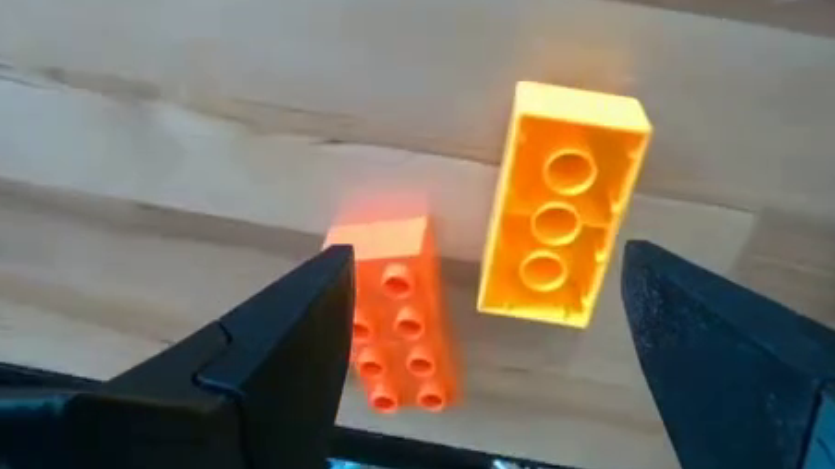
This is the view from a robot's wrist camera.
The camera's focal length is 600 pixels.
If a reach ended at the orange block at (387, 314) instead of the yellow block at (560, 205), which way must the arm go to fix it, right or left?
right
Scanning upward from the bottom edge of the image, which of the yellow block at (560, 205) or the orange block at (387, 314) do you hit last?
the yellow block
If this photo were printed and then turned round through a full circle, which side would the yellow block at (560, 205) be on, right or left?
right
